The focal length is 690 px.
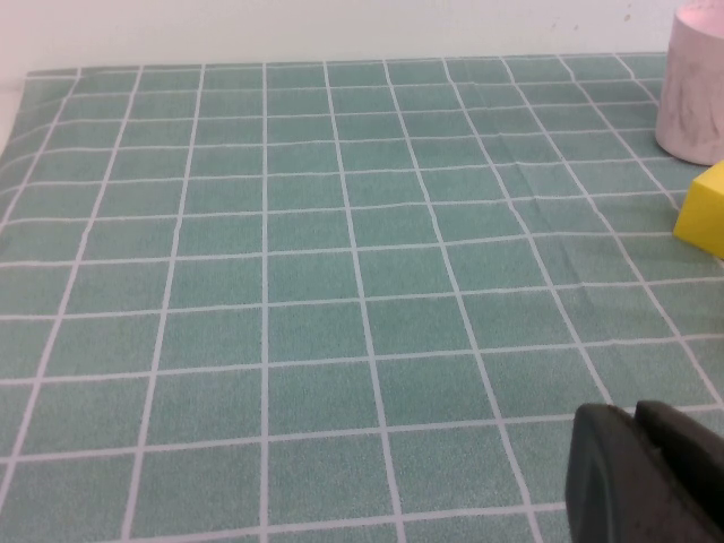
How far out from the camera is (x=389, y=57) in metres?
0.583

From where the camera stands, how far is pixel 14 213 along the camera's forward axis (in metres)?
0.398

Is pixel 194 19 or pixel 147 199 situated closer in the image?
pixel 147 199

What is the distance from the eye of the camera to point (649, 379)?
30.5 cm

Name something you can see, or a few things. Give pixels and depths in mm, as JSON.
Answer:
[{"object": "whitish cup", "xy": [696, 85], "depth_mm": 417}]

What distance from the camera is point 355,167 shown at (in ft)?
1.456

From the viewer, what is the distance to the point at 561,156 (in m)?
0.458

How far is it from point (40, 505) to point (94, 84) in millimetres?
376

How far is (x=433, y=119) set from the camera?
0.499m

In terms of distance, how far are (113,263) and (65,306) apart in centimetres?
3.7

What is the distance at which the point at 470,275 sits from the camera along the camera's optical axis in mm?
359

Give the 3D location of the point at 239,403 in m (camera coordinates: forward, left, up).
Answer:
(0.291, 0.053, -0.052)

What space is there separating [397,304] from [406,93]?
9.73 inches

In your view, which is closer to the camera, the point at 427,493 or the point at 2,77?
the point at 427,493

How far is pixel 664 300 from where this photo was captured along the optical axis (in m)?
0.346

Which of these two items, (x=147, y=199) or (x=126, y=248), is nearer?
(x=126, y=248)

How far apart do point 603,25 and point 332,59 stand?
0.230 meters

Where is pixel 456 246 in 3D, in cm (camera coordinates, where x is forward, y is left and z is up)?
(37.9, -5.1, 1.8)
